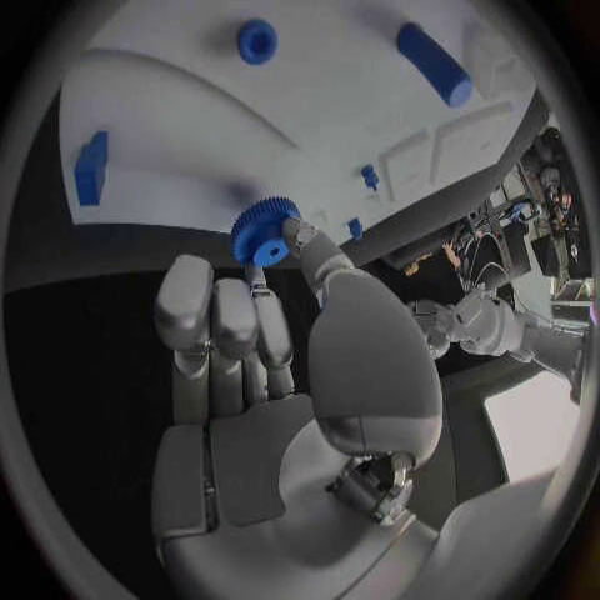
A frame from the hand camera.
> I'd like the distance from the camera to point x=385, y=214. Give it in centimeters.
About 25.9 cm from the camera.
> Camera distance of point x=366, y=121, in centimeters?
About 9.0 cm from the camera.
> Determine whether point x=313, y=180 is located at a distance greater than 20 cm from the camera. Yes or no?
no
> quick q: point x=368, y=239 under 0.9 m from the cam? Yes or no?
yes
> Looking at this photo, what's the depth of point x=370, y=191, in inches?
7.2 in, roughly.
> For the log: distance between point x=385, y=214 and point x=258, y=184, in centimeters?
~23.5 cm
